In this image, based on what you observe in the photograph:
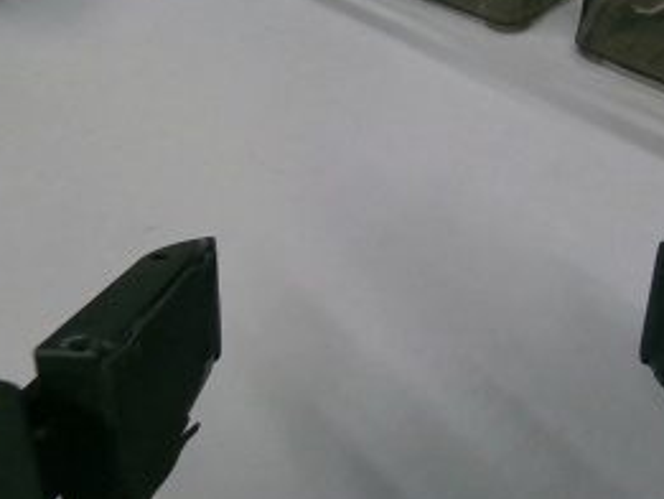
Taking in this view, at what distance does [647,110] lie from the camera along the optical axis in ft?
0.57

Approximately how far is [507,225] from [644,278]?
3.8cm

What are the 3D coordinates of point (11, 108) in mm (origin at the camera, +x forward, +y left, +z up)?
(227, 127, 56)

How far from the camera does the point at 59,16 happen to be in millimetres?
270

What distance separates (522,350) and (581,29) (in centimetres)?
13.0

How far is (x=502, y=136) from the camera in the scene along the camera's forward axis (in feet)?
0.58

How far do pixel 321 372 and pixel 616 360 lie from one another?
7.1 centimetres

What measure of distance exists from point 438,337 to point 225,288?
2.40 inches

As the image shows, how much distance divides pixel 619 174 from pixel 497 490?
0.332 ft

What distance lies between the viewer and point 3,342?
0.16 m

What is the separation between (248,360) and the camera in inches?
5.62

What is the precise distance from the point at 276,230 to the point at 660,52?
0.14 m

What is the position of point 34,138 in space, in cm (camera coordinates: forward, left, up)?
(21.3, 11.0, 4.1)

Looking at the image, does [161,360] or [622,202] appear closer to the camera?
[161,360]

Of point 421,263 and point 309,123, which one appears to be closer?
point 421,263

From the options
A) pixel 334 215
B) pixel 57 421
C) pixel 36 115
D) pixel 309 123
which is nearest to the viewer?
pixel 57 421

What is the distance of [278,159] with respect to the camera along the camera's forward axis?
18.6cm

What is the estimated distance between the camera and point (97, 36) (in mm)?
253

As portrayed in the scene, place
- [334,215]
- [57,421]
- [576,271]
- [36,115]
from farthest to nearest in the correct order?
[36,115]
[334,215]
[576,271]
[57,421]

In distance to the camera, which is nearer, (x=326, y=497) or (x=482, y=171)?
(x=326, y=497)

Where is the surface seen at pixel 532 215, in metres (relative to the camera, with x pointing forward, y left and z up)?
(0.156, -0.059, 0.010)

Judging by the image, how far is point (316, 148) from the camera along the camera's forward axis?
0.19m

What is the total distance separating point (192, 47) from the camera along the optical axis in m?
0.24
